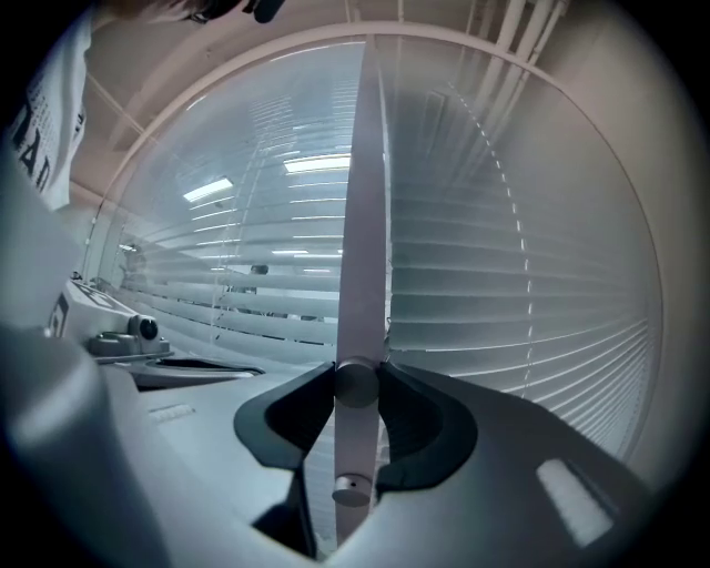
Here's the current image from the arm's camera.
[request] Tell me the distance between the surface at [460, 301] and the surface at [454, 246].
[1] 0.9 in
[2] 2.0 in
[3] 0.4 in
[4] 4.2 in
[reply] 2
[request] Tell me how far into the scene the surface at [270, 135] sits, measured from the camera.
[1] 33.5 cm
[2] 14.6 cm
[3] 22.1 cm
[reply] 3
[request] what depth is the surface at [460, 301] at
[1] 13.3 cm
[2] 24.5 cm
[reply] 1
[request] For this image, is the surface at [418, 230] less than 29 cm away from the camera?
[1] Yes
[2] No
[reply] 1
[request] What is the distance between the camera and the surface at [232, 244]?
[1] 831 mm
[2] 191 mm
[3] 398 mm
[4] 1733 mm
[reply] 2
